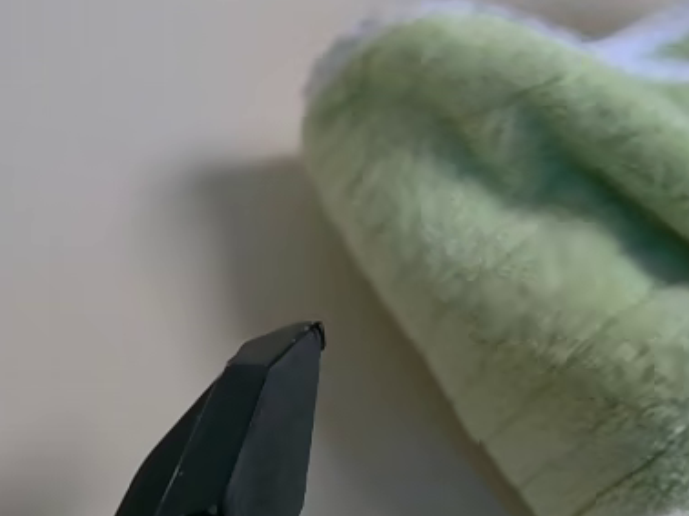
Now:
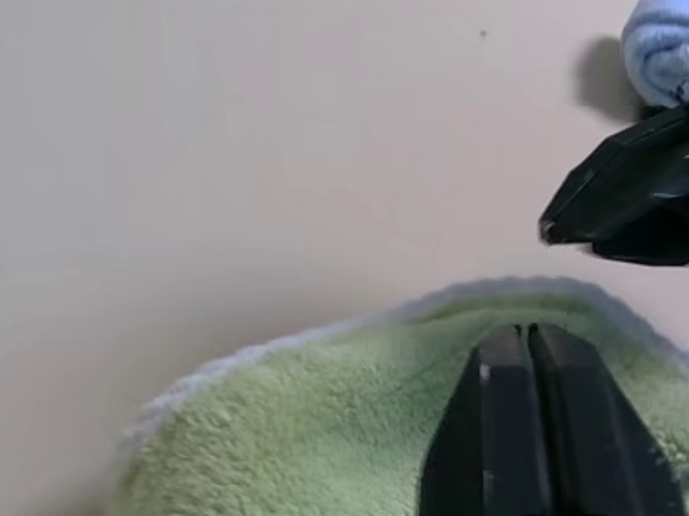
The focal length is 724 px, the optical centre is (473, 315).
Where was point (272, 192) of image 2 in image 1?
out of view
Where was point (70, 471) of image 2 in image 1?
[268, 80]
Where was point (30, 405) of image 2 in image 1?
[231, 11]
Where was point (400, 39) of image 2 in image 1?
out of view
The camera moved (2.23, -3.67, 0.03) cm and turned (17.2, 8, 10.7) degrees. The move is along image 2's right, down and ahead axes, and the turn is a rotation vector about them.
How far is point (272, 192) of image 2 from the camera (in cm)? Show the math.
In image 1: out of view, so can't triangulate
Depth ≈ 32.3 cm
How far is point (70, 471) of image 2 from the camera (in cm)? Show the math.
In image 1: (268, 80)
Lens distortion: small
Without the rotation = (268, 80) rotated by (-17.2, -8, -10.7) degrees = (144, 349)
Parallax in y = 349 − 471 = -122 px
Pixels from centre = 349 − 315 = 34 px
Depth = (focal length × move down − pixels from centre × move ahead) / parallax = (724 × (-3.67) − 34 × 0.03) / (-122) = (-2657.08 − 1.02) / (-122) = -2658.1 / (-122) = 21.8 cm
